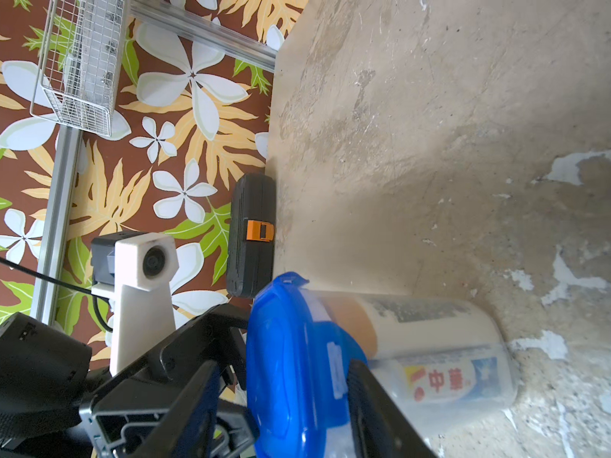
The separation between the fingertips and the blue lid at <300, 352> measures 13 millimetres.
